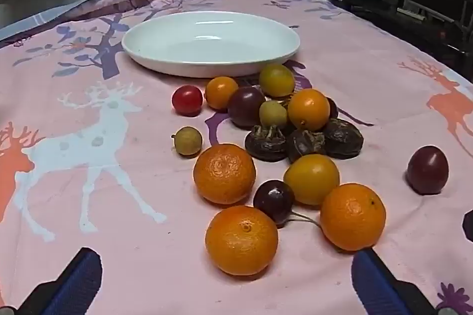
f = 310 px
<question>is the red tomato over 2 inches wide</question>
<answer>No.</answer>
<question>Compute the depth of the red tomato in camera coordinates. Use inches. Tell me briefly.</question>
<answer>Maybe 11.7 inches.</answer>
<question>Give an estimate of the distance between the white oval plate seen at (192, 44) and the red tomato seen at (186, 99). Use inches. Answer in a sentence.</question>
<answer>They're about 7.8 inches apart.</answer>
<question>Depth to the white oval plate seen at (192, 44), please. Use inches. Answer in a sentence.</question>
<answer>I'd say 17.8 inches.</answer>
